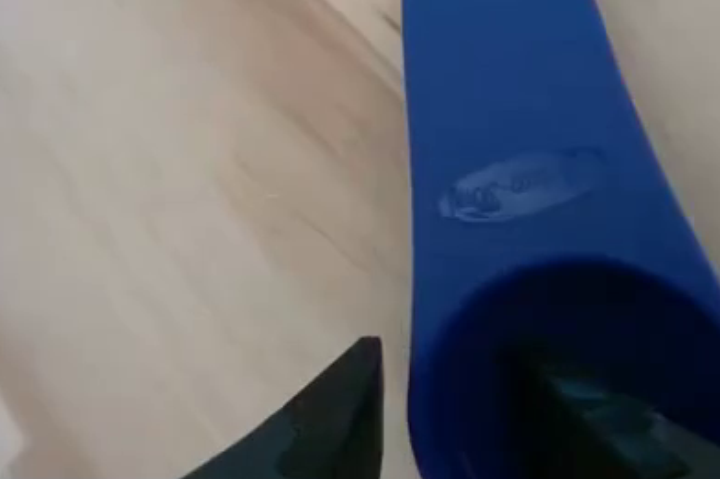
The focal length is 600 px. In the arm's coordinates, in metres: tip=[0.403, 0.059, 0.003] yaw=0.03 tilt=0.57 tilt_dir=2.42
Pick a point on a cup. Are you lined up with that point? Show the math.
Cup: pixel (566, 272)
Where the gripper would land: (454, 358)
Gap right in the picture ~ 0.022 m
Gap up in the picture ~ 0.016 m
Picture right, in the arm's axes = (cos(yaw), sin(yaw)) = (cos(0.03), sin(0.03)) = (1.000, 0.030)
Picture up, in the arm's axes = (-sin(yaw), cos(yaw)) = (-0.030, 1.000)
Move = gap right * picture right + gap up * picture up = 0.022 * (1.000, 0.030) + 0.016 * (-0.030, 1.000) = (0.022, 0.017) m
Target = tip + move = (0.403, 0.059) + (0.022, 0.017) = (0.425, 0.076) m
Distance to move = sqrt(0.022**2 + 0.017**2) = 0.028 m
Lined up (within 0.02 m)? 0.028 >= 0.02, so no
